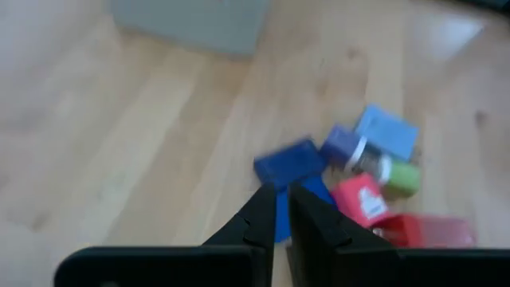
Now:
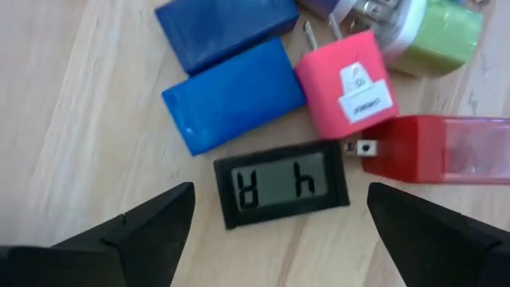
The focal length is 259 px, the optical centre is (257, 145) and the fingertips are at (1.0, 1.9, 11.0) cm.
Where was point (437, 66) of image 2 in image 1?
[404, 193]
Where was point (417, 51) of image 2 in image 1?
[392, 184]
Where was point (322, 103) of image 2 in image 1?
[351, 208]
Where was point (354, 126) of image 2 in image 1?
[370, 220]
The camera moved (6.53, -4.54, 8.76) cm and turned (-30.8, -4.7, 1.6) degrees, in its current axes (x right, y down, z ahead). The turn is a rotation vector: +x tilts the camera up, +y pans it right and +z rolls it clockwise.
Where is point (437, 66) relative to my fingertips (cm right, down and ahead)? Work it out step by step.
Same point in image 1: (404, 193)
Lens distortion: small
Without the rotation = (404, 193) rotated by (30.8, 4.7, -1.6) degrees = (442, 43)
Shift in y = 43 − 66 = -23 px
Pixels from centre = 43 − 145 = -102 px
Depth = (focal length × move down − pixels from centre × move ahead) / shift = (259 × (-4.54) − (-102) × 8.76) / (-23) = (-1175.86 − (-893.52)) / (-23) = -282.34 / (-23) = 12.3 cm
Right of the camera ≈ 8.7 cm
Down from the camera ≈ -3.8 cm
Offset = (right, down, depth) − fingertips = (8.7, -3.8, 12.3) − (1.0, 1.9, 11.0) = (7.7, -5.7, 1.3) cm
Is that point where the fingertips would close? no
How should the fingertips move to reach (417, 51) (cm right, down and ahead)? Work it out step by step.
Same point in image 1: (392, 184)
Lens distortion: small, but there's too little parallax to triangulate reliably
Depth by eye ≈ 11.5 cm
Right of the camera = (x − centre x) × depth / focal length = (417 − 257) × 11.5 / 259 = 7.1 cm
Down from the camera = (y − centre y) × depth / focal length = (51 − 145) × 11.5 / 259 = -4.2 cm
Offset = (right, down, depth) − fingertips = (7.1, -4.2, 11.5) − (1.0, 1.9, 11.0) = (6.1, -6.1, 0.5) cm
Is that point where the fingertips would close? no
